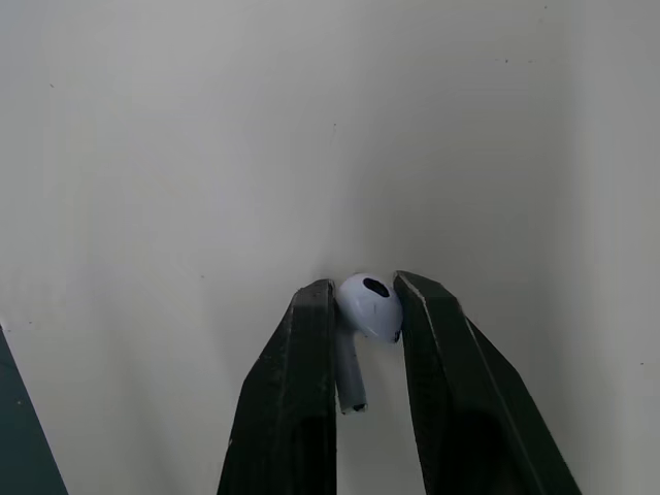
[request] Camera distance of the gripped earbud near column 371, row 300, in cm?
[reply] 8.7cm
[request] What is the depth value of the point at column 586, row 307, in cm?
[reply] 9.7cm
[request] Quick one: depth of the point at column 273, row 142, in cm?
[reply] 9.6cm
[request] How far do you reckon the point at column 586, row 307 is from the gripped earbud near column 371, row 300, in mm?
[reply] 54mm
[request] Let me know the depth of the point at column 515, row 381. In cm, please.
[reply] 6.4cm
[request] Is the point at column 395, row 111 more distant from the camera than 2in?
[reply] Yes
